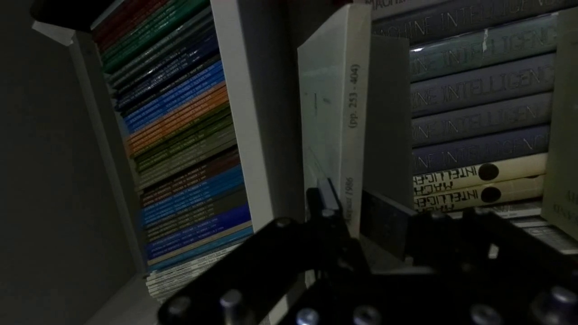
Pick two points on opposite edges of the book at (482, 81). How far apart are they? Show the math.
True span ≈ 4.1 cm
Edge pixels: (480, 68), (487, 102)
Apparent span = √((487 - 480)² + (102 - 68)²) = 35 px
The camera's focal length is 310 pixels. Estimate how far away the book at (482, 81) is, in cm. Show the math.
Distance from the camera = focal length · true span / apparent span = 310 · 4.1 / 35 = 36.3 cm
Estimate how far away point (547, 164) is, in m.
0.377
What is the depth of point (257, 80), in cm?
29.2
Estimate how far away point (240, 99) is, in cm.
28.6
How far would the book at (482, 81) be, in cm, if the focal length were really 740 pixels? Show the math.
Distance from the camera = focal length · true span / apparent span = 740 · 4.1 / 35 = 86.7 cm
